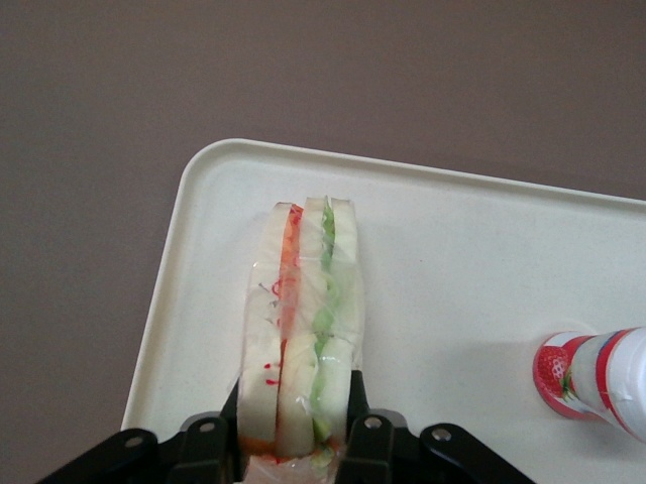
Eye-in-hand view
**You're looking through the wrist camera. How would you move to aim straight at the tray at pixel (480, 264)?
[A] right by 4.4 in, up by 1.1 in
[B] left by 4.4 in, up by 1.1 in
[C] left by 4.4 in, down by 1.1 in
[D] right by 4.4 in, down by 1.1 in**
A

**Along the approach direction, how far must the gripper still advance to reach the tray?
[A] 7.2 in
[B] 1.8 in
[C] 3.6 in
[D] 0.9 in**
C

